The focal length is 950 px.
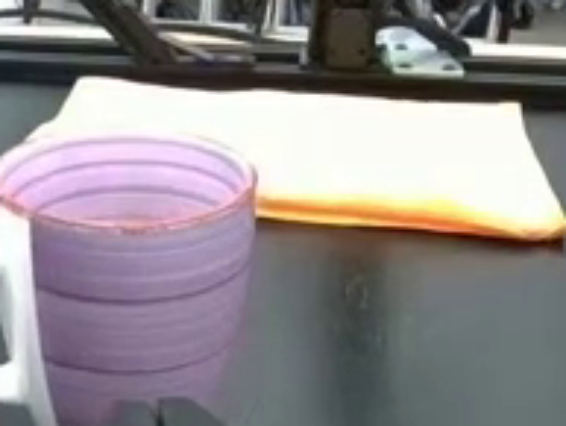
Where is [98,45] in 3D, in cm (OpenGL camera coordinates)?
(-14.6, 13.1, -74.3)

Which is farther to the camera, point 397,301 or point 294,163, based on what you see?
point 294,163

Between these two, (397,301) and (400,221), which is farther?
(400,221)

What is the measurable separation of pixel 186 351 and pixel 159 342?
11 millimetres

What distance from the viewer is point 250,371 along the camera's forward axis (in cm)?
38.8

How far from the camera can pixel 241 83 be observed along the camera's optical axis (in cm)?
70.9

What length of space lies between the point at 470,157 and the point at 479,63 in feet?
0.60

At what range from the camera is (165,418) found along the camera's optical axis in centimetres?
9.7

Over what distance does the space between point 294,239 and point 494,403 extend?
152mm

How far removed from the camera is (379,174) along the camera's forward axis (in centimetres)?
55.8

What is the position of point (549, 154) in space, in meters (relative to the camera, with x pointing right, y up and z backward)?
(0.158, 0.035, -0.643)

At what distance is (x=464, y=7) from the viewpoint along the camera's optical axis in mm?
2279

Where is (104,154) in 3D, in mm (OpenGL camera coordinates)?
(-62, 21, -328)

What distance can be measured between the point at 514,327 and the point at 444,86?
30.9 centimetres

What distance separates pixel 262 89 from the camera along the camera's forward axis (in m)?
0.70

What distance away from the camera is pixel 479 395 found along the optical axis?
0.39 meters

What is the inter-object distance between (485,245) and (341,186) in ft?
0.27

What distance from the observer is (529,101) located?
2.380 feet

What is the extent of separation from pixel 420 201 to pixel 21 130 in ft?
0.86

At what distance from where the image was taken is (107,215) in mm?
325
